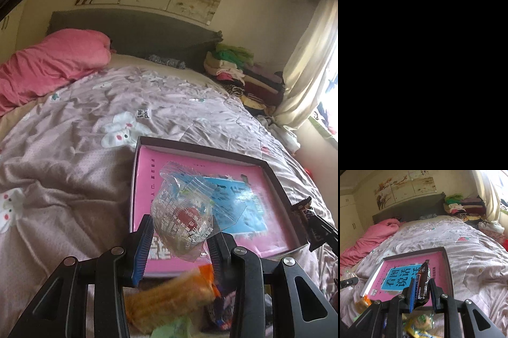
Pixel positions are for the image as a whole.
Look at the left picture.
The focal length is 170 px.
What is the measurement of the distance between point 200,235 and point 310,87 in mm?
1952

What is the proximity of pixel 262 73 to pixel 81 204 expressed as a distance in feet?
6.776

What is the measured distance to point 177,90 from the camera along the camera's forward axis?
692 mm

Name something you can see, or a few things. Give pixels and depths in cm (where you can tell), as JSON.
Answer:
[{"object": "shallow box", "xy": [272, 178], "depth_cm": 32.8}, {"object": "mauve quilt", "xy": [64, 159], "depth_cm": 21.6}, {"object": "pink duvet", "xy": [29, 76]}, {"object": "clear plastic snack packet", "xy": [184, 216]}]

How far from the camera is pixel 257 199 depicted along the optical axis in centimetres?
29.3

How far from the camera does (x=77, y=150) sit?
0.248 m

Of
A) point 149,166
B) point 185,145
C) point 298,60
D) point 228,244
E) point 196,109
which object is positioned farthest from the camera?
point 298,60

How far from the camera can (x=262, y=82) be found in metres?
1.471

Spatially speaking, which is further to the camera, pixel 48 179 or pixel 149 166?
pixel 149 166

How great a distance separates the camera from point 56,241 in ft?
0.461

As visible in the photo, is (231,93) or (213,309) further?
(231,93)

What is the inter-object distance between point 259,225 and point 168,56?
6.283 feet

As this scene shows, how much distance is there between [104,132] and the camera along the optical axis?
0.301m

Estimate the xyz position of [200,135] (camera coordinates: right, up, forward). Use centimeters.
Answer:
(8.3, 9.0, 43.0)

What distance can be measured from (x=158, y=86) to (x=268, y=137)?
0.533 meters

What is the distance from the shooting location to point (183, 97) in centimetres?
64.2

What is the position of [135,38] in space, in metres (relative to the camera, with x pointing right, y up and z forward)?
(-0.408, 1.471, 1.402)

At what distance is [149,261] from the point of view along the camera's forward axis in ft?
0.557
